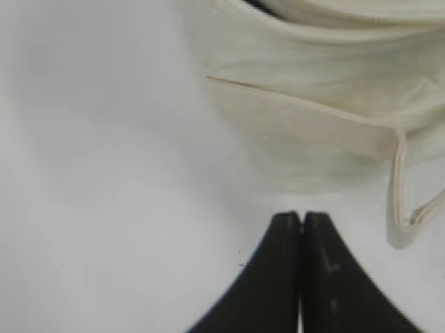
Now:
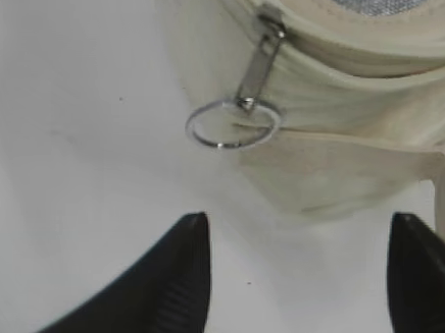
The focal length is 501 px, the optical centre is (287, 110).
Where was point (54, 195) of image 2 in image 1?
[72, 168]
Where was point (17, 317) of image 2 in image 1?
[31, 278]
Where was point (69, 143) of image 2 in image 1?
[89, 121]
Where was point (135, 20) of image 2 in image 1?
[157, 7]
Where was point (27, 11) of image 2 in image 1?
out of view
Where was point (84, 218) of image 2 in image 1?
[97, 192]
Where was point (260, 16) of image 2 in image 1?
moved
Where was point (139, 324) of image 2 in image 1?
on the gripper
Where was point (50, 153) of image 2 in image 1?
[71, 129]
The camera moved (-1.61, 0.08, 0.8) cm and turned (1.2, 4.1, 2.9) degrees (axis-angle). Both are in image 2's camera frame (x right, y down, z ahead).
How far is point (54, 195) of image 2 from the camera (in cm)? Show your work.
In image 1: (72, 168)
Lens distortion: small
Without the rotation = (72, 168) rotated by (-1.2, -4.1, -2.9) degrees = (31, 193)
Parallax in x = 31 - 54 = -23 px
Pixels from centre = 31 - 287 = -256 px
Depth = (focal length · move right - pixels from centre · move ahead) / parallax = (501 · (-1.61) - (-256) · 0.8) / (-23) = (-806.61 - (-204.8)) / (-23) = -601.81 / (-23) = 26.2 cm
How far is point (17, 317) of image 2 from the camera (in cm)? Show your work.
In image 1: (31, 278)
Lens distortion: small
Without the rotation = (31, 278) rotated by (-1.2, -4.1, -2.9) degrees = (-9, 311)
Parallax in x = -9 - 17 = -26 px
Pixels from centre = -9 - 287 = -296 px
Depth = (focal length · move right - pixels from centre · move ahead) / parallax = (501 · (-1.61) - (-296) · 0.8) / (-26) = (-806.61 - (-236.8)) / (-26) = -569.81 / (-26) = 21.9 cm
